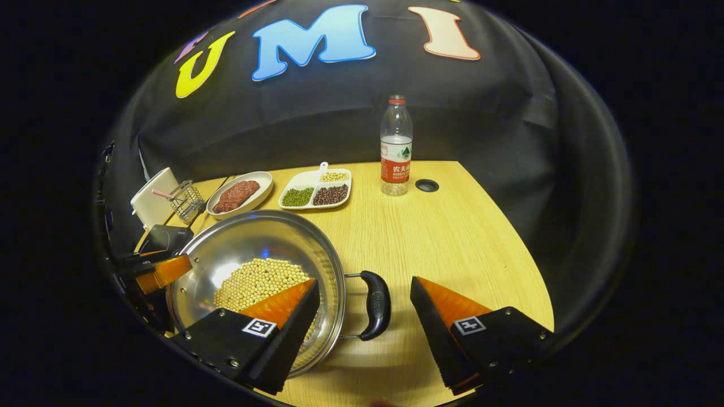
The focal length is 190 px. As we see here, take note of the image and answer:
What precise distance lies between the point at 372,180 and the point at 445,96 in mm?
324

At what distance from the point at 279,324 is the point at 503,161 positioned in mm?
640

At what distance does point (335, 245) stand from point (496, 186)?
0.527m

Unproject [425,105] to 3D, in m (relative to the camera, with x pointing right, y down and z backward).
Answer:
(0.157, -0.293, -0.375)

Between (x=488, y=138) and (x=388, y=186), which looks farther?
(x=488, y=138)

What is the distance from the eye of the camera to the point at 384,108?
15.45 inches

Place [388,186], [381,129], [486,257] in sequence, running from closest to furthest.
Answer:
[486,257], [381,129], [388,186]

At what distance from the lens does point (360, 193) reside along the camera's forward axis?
38.6 centimetres

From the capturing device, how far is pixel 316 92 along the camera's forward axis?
1.198 ft

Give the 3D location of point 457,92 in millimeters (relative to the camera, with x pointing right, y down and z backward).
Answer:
(242, -339, -333)

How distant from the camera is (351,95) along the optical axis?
1.221ft

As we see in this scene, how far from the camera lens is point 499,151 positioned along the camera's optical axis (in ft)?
1.353

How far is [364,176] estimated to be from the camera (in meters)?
0.447

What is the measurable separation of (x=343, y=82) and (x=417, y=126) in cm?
23.3

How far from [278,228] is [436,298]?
218 mm

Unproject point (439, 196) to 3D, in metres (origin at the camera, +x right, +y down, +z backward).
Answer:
(0.155, -0.026, -0.349)

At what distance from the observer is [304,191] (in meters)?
0.391

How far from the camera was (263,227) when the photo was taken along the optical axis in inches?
9.42

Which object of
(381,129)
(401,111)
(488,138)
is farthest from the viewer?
(488,138)

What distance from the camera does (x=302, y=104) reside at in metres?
0.385

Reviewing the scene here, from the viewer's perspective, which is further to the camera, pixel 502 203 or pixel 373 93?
pixel 502 203

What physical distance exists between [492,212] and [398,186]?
20.1 centimetres

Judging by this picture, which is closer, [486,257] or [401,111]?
[486,257]
